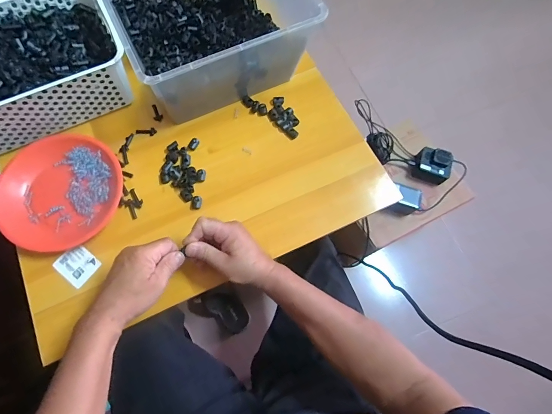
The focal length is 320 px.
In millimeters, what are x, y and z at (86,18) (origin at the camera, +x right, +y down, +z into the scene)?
(-333, -331, 525)

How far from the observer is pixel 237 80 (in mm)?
562

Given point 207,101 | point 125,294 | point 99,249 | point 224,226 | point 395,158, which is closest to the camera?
point 125,294

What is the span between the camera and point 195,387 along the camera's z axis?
1.548 ft

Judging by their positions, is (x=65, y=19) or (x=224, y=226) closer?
(x=224, y=226)

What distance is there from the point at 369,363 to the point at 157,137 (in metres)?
0.469

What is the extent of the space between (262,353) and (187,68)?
51.1cm

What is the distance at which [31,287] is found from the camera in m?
0.436

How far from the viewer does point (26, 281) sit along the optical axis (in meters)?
0.436

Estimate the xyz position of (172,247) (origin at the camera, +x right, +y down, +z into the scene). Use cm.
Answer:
(-14.3, 5.5, 42.1)

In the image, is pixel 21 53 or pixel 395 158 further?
pixel 395 158

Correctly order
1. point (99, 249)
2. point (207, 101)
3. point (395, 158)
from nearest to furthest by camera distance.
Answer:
1. point (99, 249)
2. point (207, 101)
3. point (395, 158)

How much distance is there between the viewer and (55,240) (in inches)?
18.12

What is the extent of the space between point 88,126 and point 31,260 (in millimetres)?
242

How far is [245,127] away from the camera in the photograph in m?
0.570

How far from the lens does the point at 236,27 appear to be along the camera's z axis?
2.010 ft

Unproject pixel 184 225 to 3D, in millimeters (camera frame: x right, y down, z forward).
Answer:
(-149, 30, 497)

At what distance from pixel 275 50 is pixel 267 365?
0.561m

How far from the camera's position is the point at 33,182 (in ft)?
1.579

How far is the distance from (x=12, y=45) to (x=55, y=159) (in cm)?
19.0

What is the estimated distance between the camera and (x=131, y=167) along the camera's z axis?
0.513 m

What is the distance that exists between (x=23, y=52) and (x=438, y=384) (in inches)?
29.37

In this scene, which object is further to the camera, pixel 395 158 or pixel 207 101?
pixel 395 158
